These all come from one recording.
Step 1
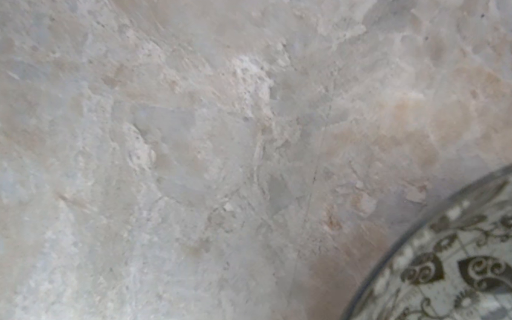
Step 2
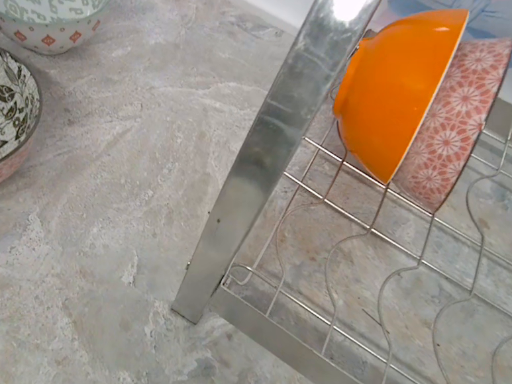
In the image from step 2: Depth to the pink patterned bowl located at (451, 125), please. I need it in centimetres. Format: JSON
{"answer_cm": 31}
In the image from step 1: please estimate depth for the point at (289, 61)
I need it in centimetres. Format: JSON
{"answer_cm": 13}
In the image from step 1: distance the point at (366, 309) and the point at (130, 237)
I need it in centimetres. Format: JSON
{"answer_cm": 9}
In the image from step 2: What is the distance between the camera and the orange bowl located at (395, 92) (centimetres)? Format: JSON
{"answer_cm": 31}
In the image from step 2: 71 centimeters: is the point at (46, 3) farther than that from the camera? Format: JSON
{"answer": false}
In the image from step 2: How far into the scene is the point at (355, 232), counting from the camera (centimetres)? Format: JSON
{"answer_cm": 39}
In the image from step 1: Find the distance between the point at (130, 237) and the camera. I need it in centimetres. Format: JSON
{"answer_cm": 14}
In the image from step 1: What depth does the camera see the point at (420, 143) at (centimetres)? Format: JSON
{"answer_cm": 13}
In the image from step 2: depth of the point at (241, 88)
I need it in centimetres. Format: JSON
{"answer_cm": 44}
